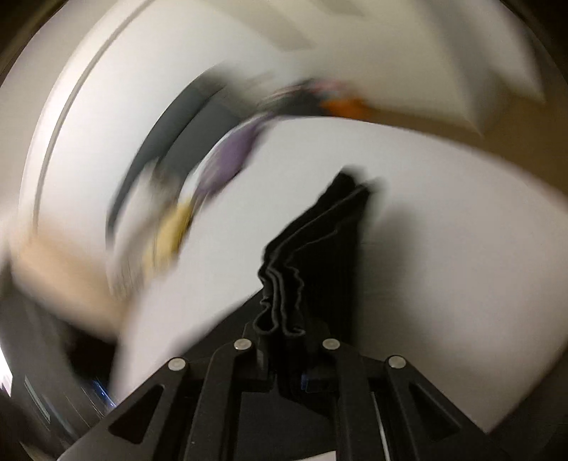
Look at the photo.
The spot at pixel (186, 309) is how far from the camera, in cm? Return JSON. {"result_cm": 51.0}
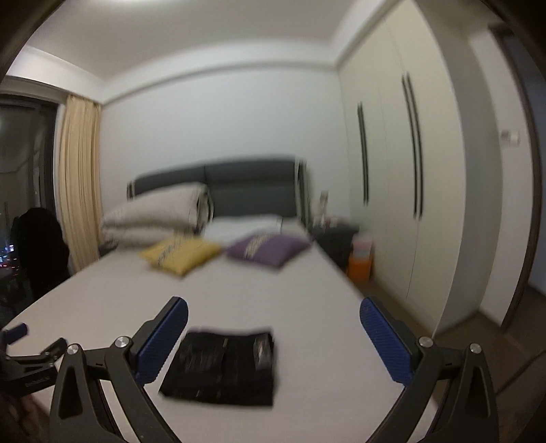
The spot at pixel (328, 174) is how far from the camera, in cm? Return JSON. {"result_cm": 233.8}
